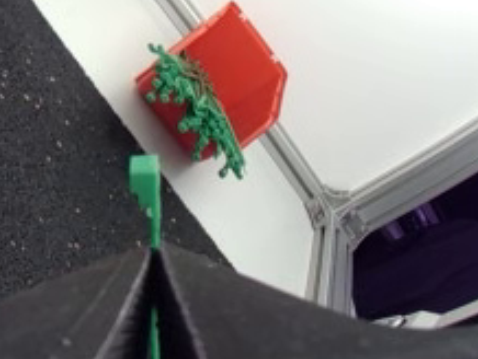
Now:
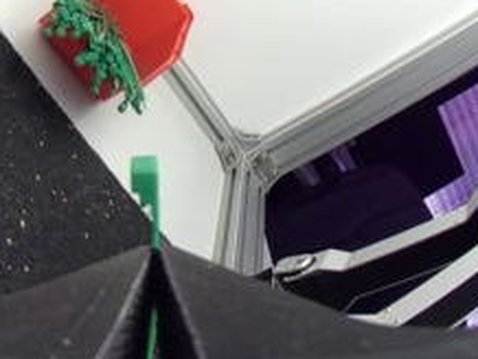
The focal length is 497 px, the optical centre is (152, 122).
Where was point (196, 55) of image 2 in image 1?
[288, 114]
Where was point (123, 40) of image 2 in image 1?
[218, 99]
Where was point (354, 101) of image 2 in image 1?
[443, 157]
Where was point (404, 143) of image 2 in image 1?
out of view
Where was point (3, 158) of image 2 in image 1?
[105, 224]
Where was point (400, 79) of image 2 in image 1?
out of view
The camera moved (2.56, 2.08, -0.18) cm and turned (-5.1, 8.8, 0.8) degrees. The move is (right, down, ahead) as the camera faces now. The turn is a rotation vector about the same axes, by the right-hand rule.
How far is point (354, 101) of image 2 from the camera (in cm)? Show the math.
Match in image 1: (443, 157)
Lens distortion: too large to triangulate
Depth by eye: about 82.5 cm
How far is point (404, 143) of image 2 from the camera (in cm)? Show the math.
Match in image 1: out of view, so can't triangulate
Depth by eye: about 183.2 cm
